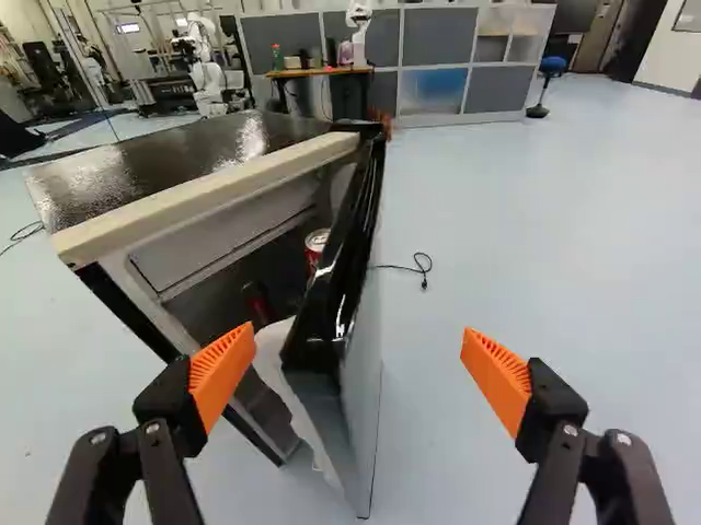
Point 570,467 lies at roughly 9.0cm from the camera.
From the viewpoint of this photo, point 70,216 is 27.8cm away.
The camera's distance to point 91,253 comes out to 24.8cm.
The real-world distance between point 91,253 and point 70,216 is approximately 7.9cm.
Seen from the camera, point 378,95 lies at a depth of 319.1cm.
The camera's distance to point 520,233 comes out to 162.4cm.
